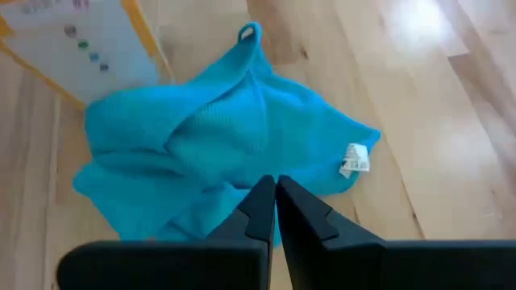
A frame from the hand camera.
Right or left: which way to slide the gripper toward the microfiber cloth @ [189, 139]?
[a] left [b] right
[a] left
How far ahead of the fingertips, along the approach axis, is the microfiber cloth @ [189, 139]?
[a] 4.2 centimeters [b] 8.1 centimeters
[b] 8.1 centimeters
